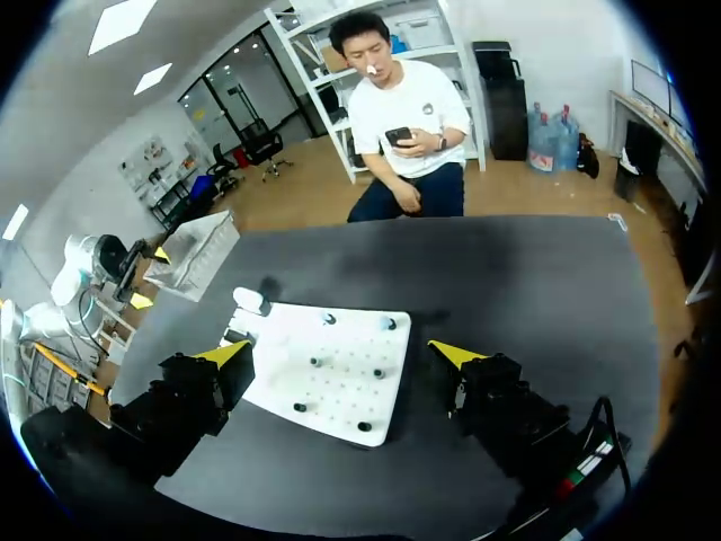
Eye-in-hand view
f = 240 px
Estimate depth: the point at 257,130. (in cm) 279.1
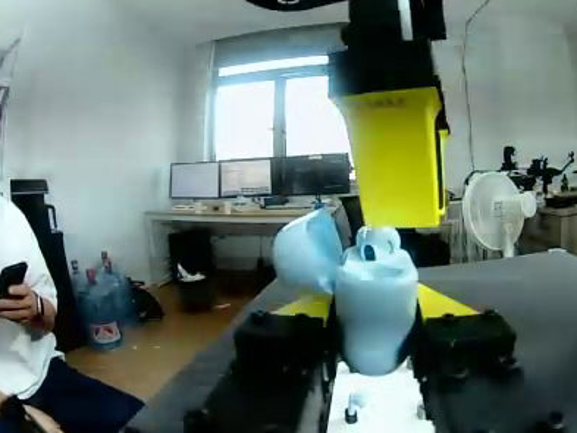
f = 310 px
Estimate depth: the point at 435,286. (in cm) 51.3
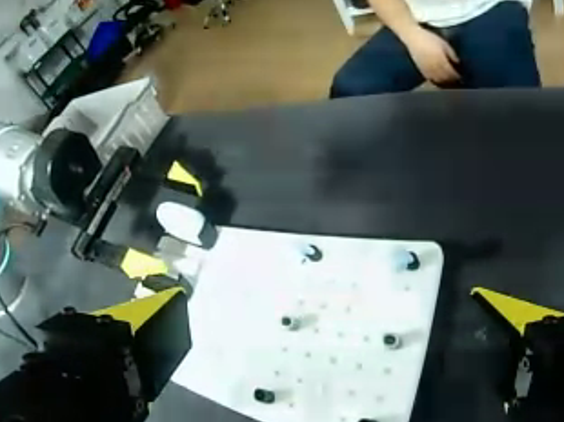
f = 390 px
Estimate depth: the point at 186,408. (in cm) 29.7
